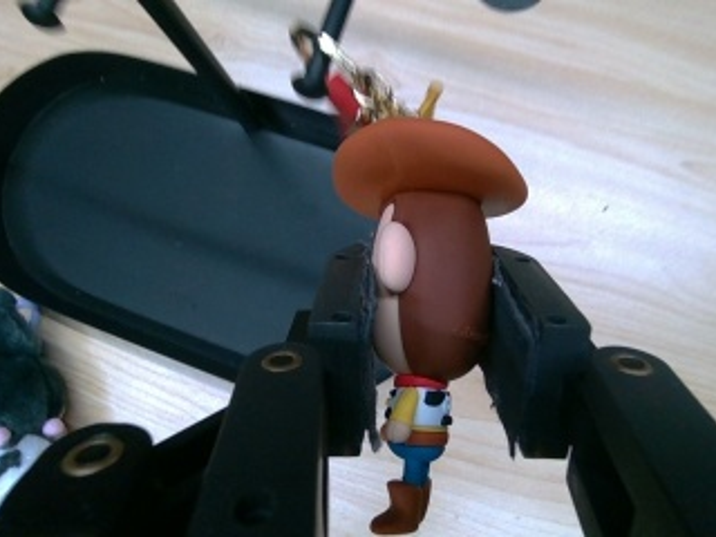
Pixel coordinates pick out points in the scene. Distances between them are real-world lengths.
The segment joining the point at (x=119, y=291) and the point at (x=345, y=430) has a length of 0.26 m.
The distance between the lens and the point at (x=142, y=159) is 0.31 m.
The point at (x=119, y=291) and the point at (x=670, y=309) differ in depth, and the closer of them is the point at (x=670, y=309).
